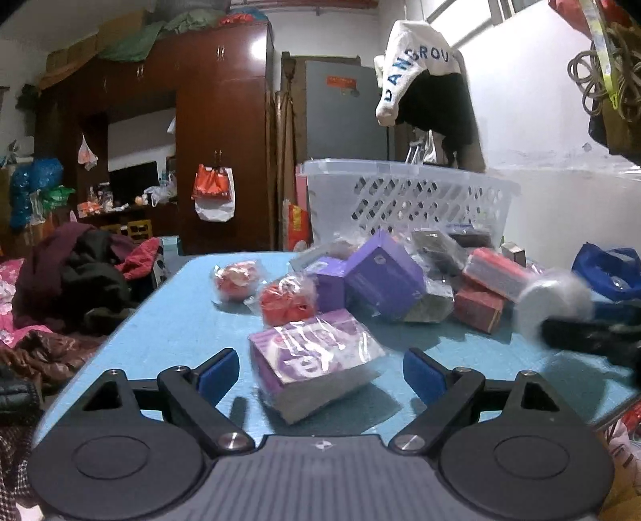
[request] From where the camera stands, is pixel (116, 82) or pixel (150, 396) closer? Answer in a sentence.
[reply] In the comparison between pixel (116, 82) and pixel (150, 396), the closer to the camera is pixel (150, 396).
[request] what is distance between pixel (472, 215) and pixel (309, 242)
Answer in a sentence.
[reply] Pixel (472, 215) and pixel (309, 242) sit about 2381 mm from each other.
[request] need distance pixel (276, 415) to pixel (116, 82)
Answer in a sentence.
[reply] The distance separating pixel (276, 415) and pixel (116, 82) is roughly 3148 mm.
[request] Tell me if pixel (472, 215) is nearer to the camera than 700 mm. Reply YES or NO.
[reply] YES.
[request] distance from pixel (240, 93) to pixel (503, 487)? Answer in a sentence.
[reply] From pixel (240, 93) to pixel (503, 487) it is 2600 mm.
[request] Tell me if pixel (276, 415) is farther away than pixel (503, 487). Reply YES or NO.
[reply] YES.
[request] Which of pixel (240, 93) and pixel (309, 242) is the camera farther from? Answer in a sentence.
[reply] Comparing how far pixel (240, 93) and pixel (309, 242) are from the camera, the farther is pixel (309, 242).
